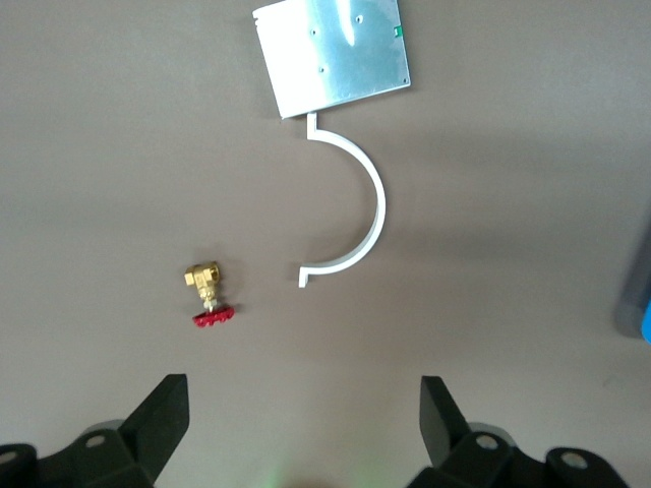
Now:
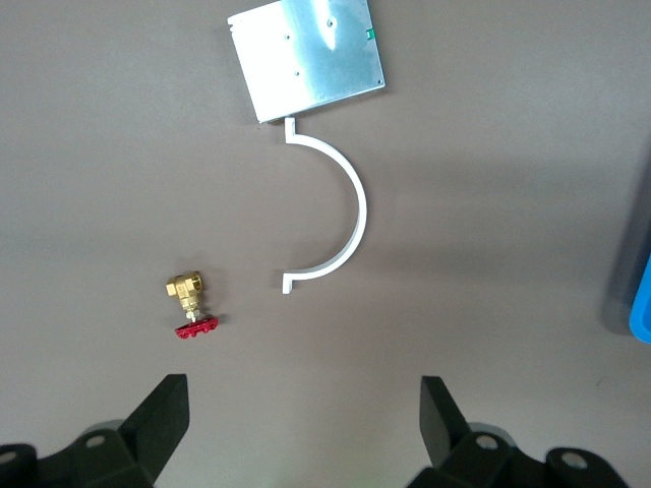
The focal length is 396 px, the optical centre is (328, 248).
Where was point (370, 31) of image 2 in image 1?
[398, 28]
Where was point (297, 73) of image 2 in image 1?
[322, 70]
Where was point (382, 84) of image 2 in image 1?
[408, 83]
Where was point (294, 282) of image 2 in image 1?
[310, 276]
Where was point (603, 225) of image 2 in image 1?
[622, 229]
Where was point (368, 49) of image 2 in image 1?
[395, 47]
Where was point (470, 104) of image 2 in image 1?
[495, 104]
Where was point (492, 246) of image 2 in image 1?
[509, 247]
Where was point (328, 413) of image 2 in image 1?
[338, 401]
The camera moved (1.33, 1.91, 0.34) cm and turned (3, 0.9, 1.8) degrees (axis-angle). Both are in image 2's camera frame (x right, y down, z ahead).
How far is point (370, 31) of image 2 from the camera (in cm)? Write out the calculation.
Same point in image 1: (398, 28)
Lens distortion: small
Corrected for the turn = (398, 28) rotated by (-3, -0.9, -1.8) degrees = (383, 53)
Disparity in y = 53 - 31 = 22 px
Pixels from centre = 53 - 248 = -195 px
Depth = (focal length × move down - pixels from centre × move ahead) / disparity = (396 × 1.91 - (-195) × 0.34) / 22 = (756.36 - (-66.3)) / 22 = 822.66 / 22 = 37.4 cm
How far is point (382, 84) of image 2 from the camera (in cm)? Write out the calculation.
Same point in image 1: (408, 83)
Lens distortion: small
Corrected for the turn = (408, 83) rotated by (-3, -0.9, -1.8) degrees = (395, 105)
Disparity in y = 105 - 84 = 21 px
Pixels from centre = 105 - 248 = -143 px
Depth = (focal length × move down - pixels from centre × move ahead) / disparity = (396 × 1.91 - (-143) × 0.34) / 21 = (756.36 - (-48.62)) / 21 = 804.98 / 21 = 38.3 cm
